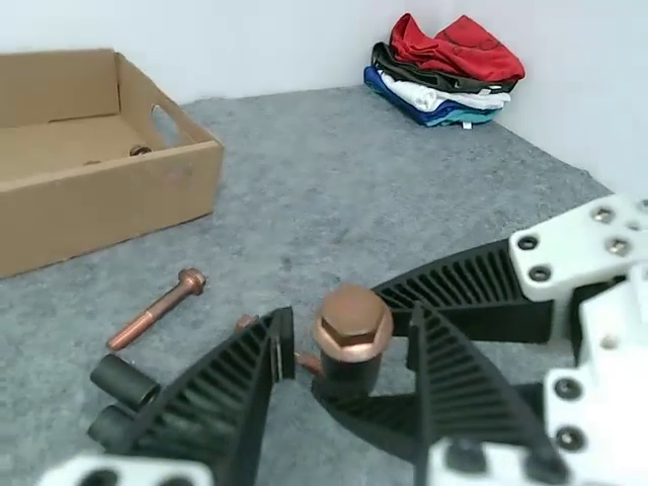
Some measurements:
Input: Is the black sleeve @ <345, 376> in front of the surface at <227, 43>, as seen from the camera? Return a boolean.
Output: true
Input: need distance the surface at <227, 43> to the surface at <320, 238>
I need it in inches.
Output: roughly 11.5 in
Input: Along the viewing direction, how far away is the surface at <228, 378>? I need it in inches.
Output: The depth is 3.9 in.
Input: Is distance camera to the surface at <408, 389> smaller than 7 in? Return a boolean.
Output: false
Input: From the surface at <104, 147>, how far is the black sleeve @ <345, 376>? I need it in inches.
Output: Around 15.2 in, point to point.
